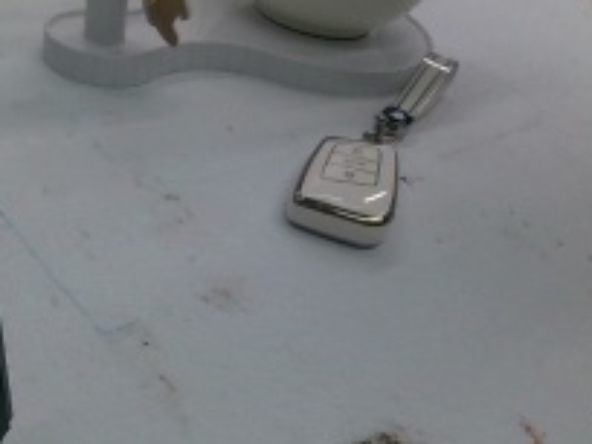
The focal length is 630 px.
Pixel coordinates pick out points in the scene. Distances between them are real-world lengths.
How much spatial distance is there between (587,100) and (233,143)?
282 mm

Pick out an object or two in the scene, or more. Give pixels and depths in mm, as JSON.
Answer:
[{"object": "white car key fob", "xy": [349, 184], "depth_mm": 253}]

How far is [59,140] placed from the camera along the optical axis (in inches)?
10.03

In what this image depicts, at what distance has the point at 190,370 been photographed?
179mm

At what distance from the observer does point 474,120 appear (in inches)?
14.81

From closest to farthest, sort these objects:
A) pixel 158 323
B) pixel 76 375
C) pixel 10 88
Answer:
pixel 76 375 < pixel 158 323 < pixel 10 88

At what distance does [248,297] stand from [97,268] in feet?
0.167

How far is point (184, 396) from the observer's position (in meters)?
0.172

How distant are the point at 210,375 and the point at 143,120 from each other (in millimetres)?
145

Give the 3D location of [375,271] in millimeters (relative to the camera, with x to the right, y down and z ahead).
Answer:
(29, 19, 240)

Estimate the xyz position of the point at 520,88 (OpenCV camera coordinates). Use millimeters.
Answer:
(148, -88, 439)

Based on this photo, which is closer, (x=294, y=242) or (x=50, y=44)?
(x=294, y=242)

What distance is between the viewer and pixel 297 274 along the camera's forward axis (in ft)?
0.741

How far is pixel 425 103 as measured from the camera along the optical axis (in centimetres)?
35.3

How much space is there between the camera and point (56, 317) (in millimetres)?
181

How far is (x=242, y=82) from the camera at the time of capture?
33.9 cm

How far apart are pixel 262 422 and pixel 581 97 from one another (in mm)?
376

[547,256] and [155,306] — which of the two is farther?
[547,256]
